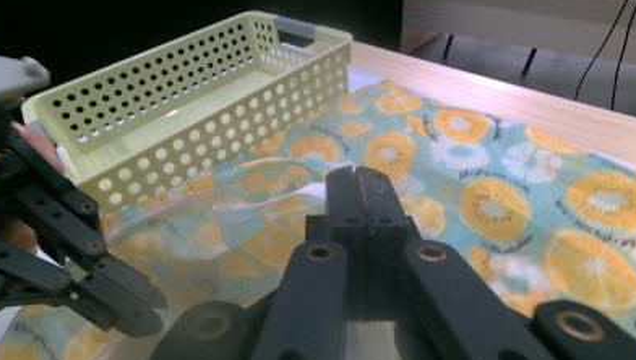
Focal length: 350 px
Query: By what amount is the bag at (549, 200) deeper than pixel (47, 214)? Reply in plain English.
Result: Estimated 3.0 inches.
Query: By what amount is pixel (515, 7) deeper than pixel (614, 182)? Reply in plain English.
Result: Estimated 38.8 inches.
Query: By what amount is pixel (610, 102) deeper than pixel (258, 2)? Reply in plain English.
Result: Estimated 11.8 inches.
